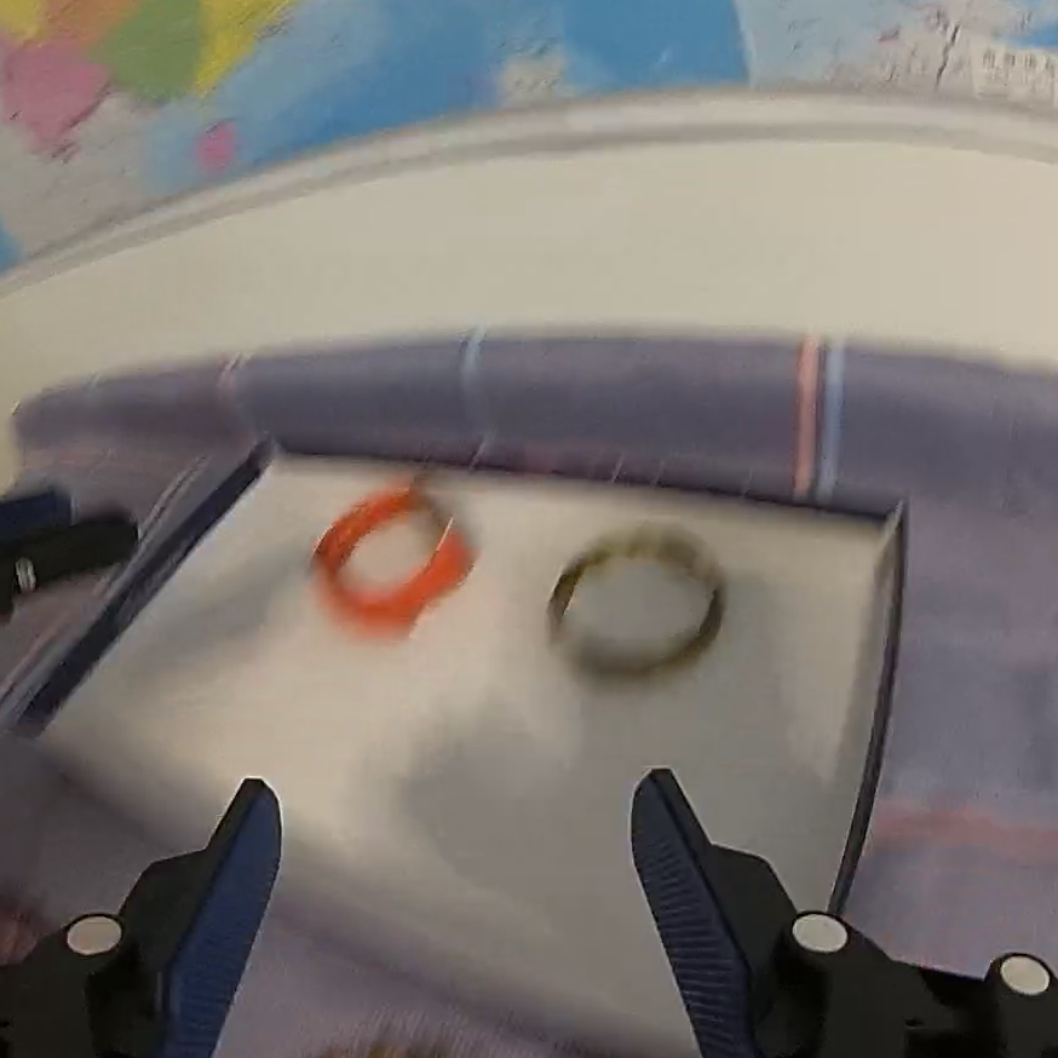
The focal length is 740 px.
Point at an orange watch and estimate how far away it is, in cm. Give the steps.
Position in the image: (390, 609)
Edges: (336, 609), (446, 508)
Span in the image = √((446 − 336)² + (609 − 508)²) = 149 px
Real span ≈ 5.9 cm
Distance = focal length × real span / span in the image = 740 × 5.9 / 149 = 29.3 cm
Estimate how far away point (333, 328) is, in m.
0.400
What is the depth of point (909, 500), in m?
0.276
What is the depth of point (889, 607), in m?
0.204
